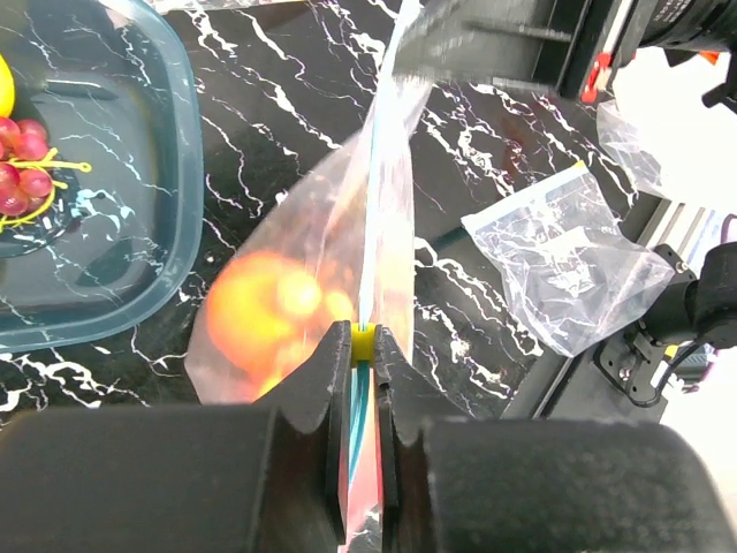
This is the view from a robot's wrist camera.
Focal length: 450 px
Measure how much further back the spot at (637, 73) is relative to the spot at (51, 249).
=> Just about 188 mm.
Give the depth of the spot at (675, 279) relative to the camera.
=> Around 540 mm.
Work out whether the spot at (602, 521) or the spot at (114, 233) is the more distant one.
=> My answer is the spot at (114, 233).
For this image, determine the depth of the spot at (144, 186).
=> The camera is 361 mm from the spot at (144, 186).
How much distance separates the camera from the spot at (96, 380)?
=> 319 mm, roughly.
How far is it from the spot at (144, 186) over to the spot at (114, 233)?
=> Just about 46 mm.
